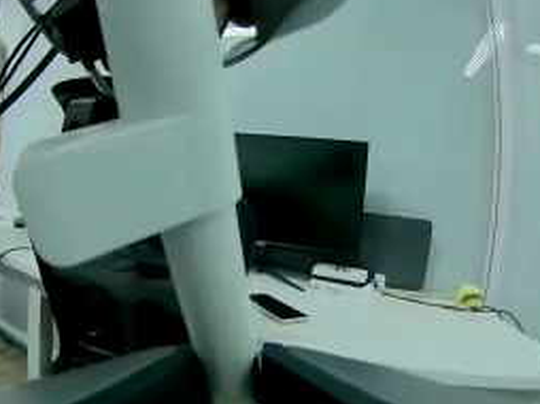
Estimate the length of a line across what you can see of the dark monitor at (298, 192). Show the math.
Real size ≈ 33.7 cm
Edge pixels: (295, 245), (303, 138)
Size in pixels = sqrt((303 - 295)^2 + (245 - 138)^2) = 107 px
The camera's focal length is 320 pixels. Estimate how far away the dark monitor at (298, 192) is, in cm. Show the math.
Depth = focal length * real size / size in pixels = 320 * 33.7 / 107 = 100.8 cm
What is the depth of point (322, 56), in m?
1.17
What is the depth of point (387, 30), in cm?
109.7
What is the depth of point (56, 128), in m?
1.55
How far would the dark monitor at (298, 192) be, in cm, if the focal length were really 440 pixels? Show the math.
Depth = focal length * real size / size in pixels = 440 * 33.7 / 107 = 138.6 cm
